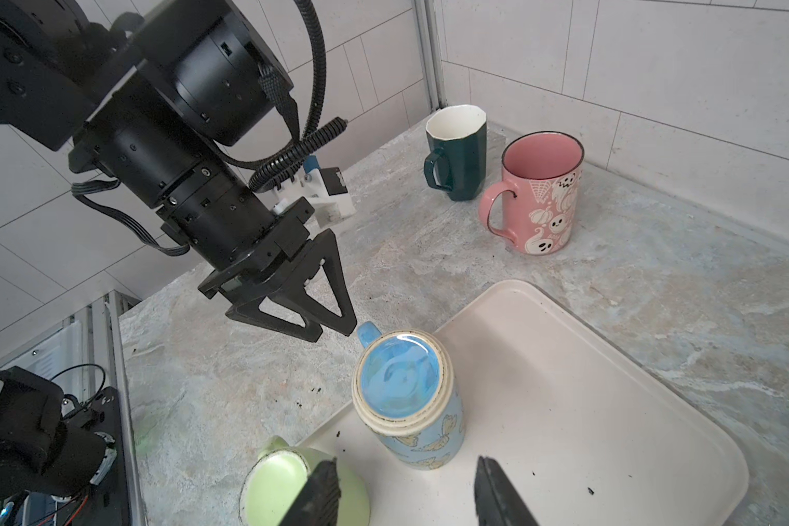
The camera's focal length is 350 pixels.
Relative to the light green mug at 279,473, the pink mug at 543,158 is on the right in the image.
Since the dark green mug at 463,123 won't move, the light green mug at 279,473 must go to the right in the image to meet it.
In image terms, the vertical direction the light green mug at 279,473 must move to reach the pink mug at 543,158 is up.
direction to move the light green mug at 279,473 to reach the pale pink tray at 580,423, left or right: right
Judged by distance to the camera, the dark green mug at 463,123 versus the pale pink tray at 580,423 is farther.
